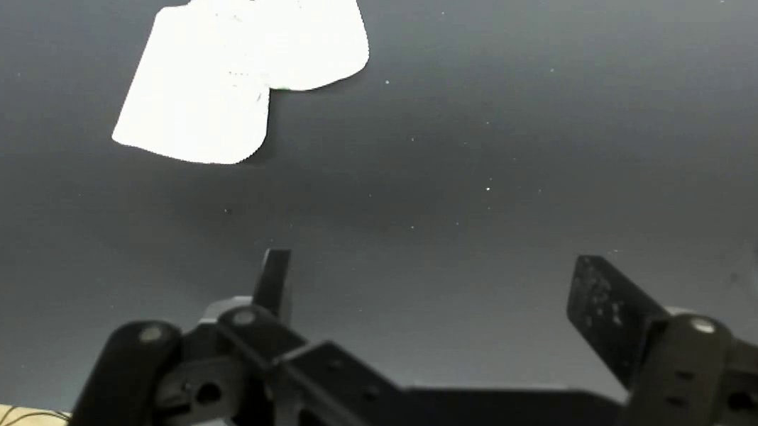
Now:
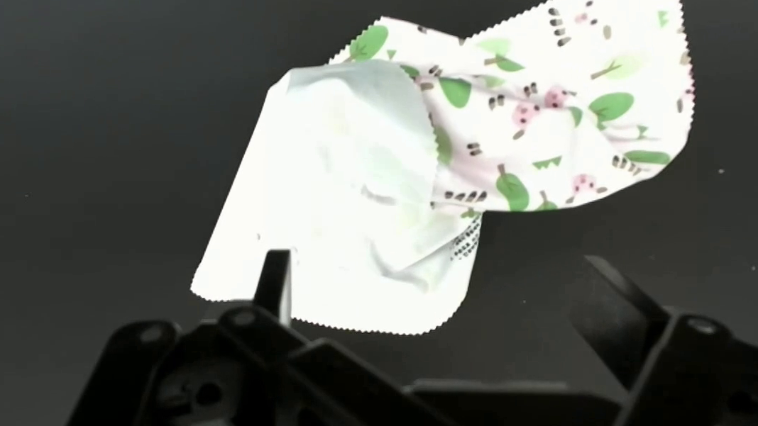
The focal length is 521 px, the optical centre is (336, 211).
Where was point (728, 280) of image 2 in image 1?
[401, 146]
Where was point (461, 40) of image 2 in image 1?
[251, 1]
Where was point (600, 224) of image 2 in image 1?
[332, 109]
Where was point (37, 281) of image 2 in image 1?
[18, 129]
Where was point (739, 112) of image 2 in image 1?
[390, 50]
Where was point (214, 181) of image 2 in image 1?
[125, 71]
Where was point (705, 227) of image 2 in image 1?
[384, 113]
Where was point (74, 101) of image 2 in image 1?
[47, 18]
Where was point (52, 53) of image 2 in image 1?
out of view
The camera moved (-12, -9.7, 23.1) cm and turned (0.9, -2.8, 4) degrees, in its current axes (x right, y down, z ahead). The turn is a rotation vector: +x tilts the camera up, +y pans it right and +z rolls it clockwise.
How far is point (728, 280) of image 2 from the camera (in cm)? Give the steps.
In image 1: (401, 146)
Lens distortion: small
With the camera's turn undone = (401, 146) rotated by (-0.9, 2.8, -4) degrees = (422, 149)
Parallax in x = 422 - 728 = -306 px
Pixels from centre = 422 - 336 = 86 px
Depth = (focal length × move right - pixels from centre × move ahead) / parallax = (521 × (-12) - 86 × 23.1) / (-306) = (-6252 - 1986.6) / (-306) = -8238.6 / (-306) = 26.9 cm
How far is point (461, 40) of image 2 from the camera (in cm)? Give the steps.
In image 1: (251, 1)
Lens distortion: small
With the camera's turn undone = (251, 1) rotated by (-0.9, 2.8, -4) degrees = (263, 17)
Parallax in x = 263 - 461 = -198 px
Pixels from centre = 263 - 336 = -73 px
Depth = (focal length × move right - pixels from centre × move ahead) / parallax = (521 × (-12) - (-73) × 23.1) / (-198) = (-6252 - (-1686.3)) / (-198) = -4565.7 / (-198) = 23.1 cm
